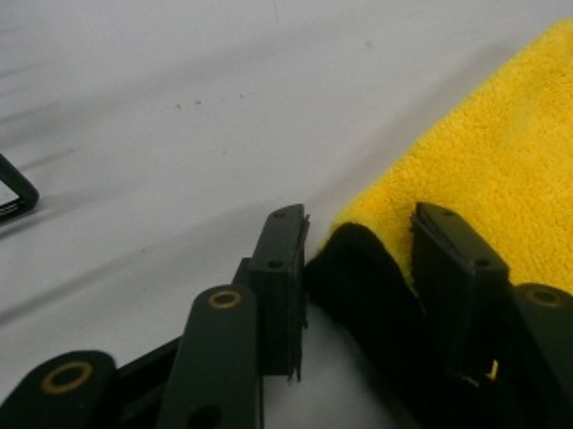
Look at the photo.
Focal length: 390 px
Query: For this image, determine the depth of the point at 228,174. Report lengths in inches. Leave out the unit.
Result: 4.9
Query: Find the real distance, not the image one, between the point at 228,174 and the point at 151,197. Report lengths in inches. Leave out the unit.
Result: 0.9
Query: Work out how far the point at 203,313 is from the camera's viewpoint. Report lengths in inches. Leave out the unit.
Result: 2.5
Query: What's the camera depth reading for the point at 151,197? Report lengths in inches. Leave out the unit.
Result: 4.7
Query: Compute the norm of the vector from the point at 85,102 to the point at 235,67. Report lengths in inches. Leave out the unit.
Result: 2.0
